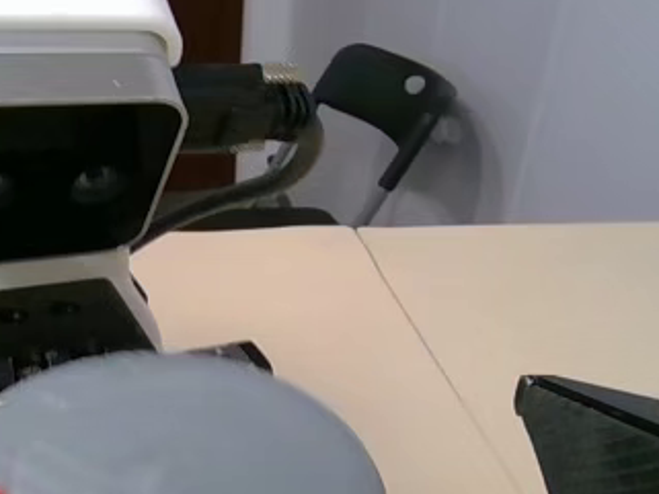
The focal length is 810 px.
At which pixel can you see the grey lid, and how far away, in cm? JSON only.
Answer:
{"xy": [171, 478], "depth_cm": 7.7}

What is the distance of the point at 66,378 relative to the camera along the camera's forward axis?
90 mm

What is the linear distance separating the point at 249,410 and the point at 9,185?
0.216 feet

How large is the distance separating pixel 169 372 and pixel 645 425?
0.050 m

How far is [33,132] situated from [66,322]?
0.039 meters

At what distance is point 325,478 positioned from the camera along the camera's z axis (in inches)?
3.26

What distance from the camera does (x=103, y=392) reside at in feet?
0.287

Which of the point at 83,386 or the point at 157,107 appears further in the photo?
the point at 157,107

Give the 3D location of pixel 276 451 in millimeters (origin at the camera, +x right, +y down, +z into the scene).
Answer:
(-6, 22, 84)

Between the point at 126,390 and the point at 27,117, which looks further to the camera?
the point at 27,117

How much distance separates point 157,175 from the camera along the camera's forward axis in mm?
141

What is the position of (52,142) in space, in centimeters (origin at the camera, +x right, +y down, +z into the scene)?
(-4.3, -1.6, 12.3)

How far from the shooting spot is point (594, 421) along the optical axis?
9.0 cm

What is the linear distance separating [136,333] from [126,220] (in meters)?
0.021

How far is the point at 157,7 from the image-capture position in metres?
0.129

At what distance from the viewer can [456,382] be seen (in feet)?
1.679

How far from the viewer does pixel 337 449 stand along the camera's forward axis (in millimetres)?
87

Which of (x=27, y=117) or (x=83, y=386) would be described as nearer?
(x=83, y=386)
